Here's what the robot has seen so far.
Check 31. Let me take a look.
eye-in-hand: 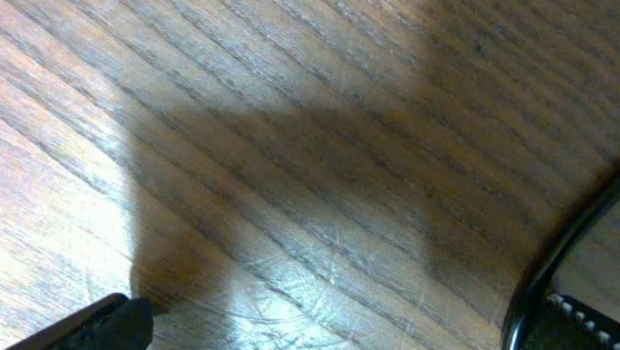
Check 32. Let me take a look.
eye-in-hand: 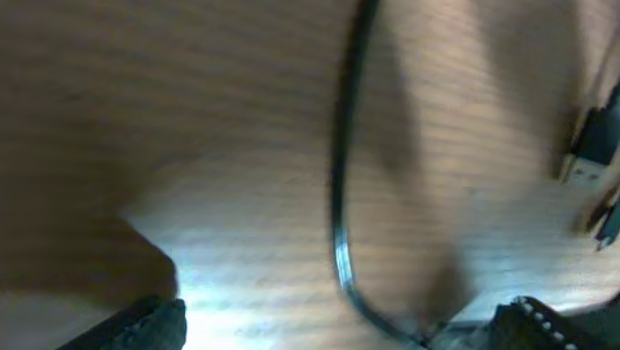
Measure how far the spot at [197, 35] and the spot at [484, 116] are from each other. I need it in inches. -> 3.8
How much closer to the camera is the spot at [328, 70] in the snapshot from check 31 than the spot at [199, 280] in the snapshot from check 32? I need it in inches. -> 0.9
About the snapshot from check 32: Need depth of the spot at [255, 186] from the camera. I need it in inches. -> 4.1
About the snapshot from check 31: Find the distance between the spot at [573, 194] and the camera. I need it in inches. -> 3.3
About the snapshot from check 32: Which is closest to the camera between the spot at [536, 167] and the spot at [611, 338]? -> spot at [611, 338]
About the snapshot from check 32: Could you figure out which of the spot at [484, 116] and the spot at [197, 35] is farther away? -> spot at [484, 116]
